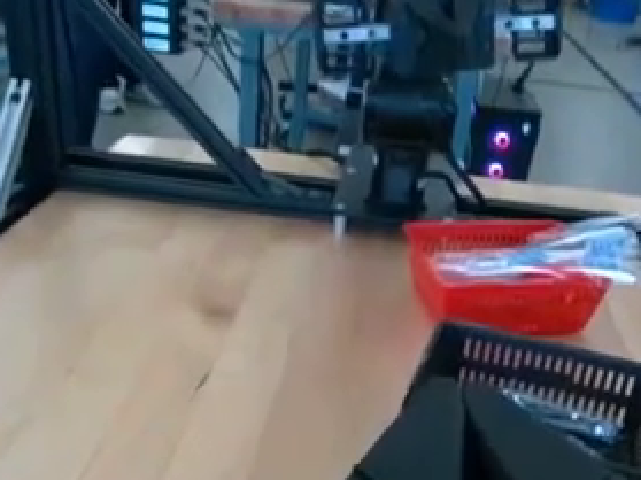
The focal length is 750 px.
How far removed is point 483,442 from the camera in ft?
0.278

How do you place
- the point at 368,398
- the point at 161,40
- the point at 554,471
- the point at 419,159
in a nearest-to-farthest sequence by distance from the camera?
the point at 554,471 → the point at 368,398 → the point at 419,159 → the point at 161,40

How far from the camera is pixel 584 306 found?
22.32 inches

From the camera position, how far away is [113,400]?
49.0 cm

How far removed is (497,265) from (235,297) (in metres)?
0.213

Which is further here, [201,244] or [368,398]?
[201,244]

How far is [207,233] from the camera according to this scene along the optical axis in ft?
2.360

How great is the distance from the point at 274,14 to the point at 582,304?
5.026 feet

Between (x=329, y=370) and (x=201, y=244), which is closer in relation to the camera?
(x=329, y=370)

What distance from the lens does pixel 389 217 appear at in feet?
2.438

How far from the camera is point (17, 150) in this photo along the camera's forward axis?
2.417ft

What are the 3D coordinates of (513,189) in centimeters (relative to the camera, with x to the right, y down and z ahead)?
(23.5, -6.1, 88.9)

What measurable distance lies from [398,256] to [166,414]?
30.0cm

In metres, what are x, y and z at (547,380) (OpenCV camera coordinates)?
(0.153, 0.094, 0.483)

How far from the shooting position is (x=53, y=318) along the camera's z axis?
573mm

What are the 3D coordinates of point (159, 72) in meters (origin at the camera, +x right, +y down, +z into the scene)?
(-0.149, -0.157, 0.733)

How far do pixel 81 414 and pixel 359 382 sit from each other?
183mm

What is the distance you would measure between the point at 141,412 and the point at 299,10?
1601 millimetres

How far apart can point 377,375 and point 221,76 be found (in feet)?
6.268

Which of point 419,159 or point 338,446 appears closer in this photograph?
point 338,446

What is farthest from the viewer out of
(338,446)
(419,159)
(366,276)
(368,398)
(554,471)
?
(419,159)

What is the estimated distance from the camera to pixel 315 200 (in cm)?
76.3

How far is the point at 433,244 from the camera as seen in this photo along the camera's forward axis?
63.3 cm
